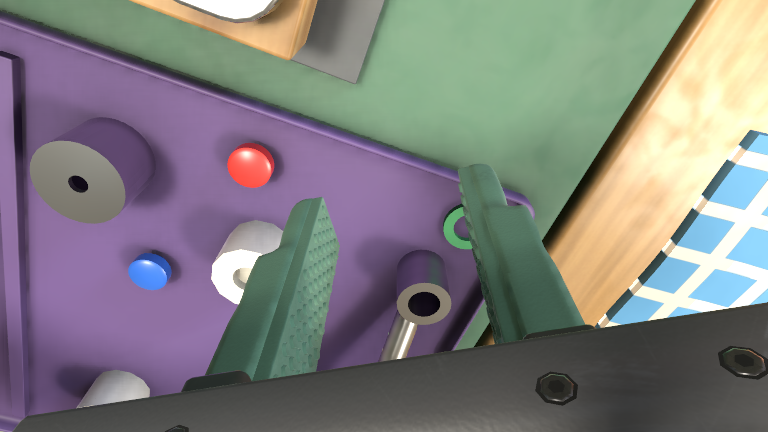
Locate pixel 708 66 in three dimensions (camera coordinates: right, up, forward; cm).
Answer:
(16.7, 7.7, 24.3)

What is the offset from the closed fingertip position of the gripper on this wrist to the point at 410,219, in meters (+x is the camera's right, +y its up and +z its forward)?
(0.012, -0.004, 0.135)

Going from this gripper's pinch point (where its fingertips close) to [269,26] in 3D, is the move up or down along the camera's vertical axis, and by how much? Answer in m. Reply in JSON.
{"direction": "up", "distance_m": 0.076}

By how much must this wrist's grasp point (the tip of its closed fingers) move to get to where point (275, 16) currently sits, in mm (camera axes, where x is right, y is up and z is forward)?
(-48, 79, 40)

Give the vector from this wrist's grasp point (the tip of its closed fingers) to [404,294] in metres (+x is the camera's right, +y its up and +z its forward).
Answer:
(0.008, -0.048, 0.122)

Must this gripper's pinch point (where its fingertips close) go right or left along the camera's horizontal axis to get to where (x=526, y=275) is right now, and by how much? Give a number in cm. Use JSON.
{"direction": "right", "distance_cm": 2.4}

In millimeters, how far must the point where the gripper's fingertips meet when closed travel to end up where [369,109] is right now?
120

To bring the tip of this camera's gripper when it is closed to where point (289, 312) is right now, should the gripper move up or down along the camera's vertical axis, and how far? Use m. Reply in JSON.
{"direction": "down", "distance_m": 0.024}

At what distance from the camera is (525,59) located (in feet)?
0.80

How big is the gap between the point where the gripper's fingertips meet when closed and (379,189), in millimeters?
126

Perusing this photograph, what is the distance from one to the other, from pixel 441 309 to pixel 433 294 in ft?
0.06

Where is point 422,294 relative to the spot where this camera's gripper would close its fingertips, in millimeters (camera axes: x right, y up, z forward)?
(21, -52, 148)

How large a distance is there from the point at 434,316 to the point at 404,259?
0.04m

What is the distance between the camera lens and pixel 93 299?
326 mm

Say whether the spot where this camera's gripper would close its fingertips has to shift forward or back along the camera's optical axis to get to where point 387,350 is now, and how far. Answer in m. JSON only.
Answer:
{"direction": "forward", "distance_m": 0.148}

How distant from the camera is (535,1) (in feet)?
0.75

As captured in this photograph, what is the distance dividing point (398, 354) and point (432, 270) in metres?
0.06

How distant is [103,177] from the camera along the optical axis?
0.782ft

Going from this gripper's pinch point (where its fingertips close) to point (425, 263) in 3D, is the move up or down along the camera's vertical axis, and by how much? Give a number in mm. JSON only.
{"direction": "down", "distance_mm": 31}

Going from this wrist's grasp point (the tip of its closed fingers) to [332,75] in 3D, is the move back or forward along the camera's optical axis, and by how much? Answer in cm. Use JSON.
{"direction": "forward", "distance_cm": 9.1}
